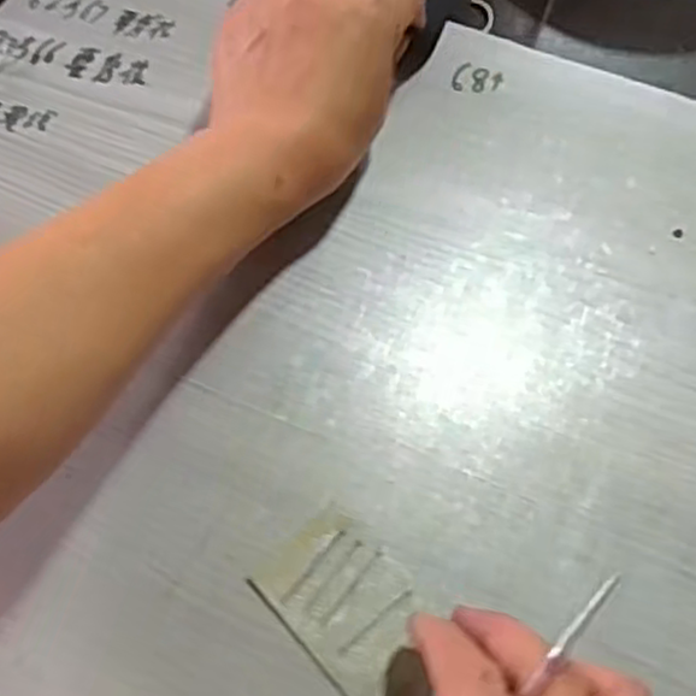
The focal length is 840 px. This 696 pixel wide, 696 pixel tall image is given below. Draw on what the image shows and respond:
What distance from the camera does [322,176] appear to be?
369 millimetres

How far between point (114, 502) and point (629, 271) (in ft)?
0.819

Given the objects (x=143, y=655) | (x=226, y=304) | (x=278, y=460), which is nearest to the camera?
(x=143, y=655)

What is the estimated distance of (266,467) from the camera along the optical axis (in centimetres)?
34.1

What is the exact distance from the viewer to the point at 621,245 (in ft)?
1.339

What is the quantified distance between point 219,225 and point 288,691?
0.581ft

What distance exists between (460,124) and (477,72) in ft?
0.111

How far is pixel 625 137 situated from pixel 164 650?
12.64 inches

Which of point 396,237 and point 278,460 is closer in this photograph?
point 278,460

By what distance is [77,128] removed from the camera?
0.425 metres

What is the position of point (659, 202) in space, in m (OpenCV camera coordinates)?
(0.142, -0.066, 0.419)

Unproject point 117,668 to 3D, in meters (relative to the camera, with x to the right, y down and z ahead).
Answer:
(-0.086, 0.120, 0.300)

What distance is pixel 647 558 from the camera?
33.8 cm

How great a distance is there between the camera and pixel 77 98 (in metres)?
0.432

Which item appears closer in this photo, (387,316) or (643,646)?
(643,646)

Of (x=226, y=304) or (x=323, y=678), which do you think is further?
(x=226, y=304)

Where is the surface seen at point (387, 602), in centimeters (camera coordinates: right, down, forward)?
(1.4, 9.8, 32.2)

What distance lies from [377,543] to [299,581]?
3.4 cm

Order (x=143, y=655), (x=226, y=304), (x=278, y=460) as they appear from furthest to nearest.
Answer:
(x=226, y=304) > (x=278, y=460) > (x=143, y=655)

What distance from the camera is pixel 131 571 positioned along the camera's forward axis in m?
0.317

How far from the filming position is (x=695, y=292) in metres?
0.399

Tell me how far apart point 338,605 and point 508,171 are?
0.224 meters

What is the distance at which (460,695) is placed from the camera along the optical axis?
0.827 ft
